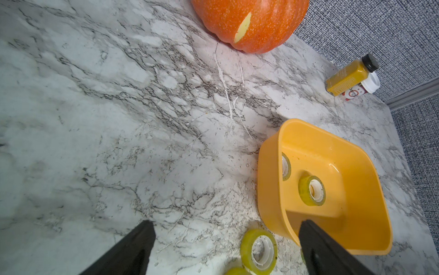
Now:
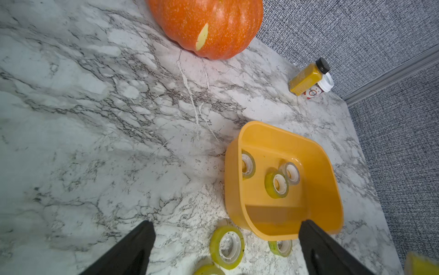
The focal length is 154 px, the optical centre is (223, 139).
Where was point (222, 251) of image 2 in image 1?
[253, 255]
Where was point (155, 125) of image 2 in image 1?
[191, 116]
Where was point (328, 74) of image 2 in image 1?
[374, 73]
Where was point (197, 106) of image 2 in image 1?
[231, 100]
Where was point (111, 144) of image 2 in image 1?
[151, 132]
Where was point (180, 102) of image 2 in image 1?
[215, 95]
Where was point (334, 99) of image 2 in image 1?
[375, 102]
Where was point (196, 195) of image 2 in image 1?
[228, 192]
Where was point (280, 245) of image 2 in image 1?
hidden
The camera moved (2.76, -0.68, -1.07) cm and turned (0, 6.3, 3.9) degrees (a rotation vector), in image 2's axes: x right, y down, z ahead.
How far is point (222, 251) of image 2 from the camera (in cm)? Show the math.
Same point in image 1: (253, 255)
Lens distortion: small, but non-square pixels can throw off triangulation
Depth by eye ≈ 21.4 cm
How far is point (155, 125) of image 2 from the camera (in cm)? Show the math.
Same point in image 1: (191, 116)
Lens distortion: small
With the camera's turn undone = (191, 116) rotated by (0, -6.3, -3.9) degrees = (171, 118)
Disparity in x = 171 − 155 = 16 px
Pixels from centre = 171 − 223 = -52 px
Depth = (focal length × move right − pixels from centre × move ahead) / disparity = (154 × 2.76 − (-52) × (-1.07)) / 16 = (425.04 − 55.64) / 16 = 369.4 / 16 = 23.1 cm
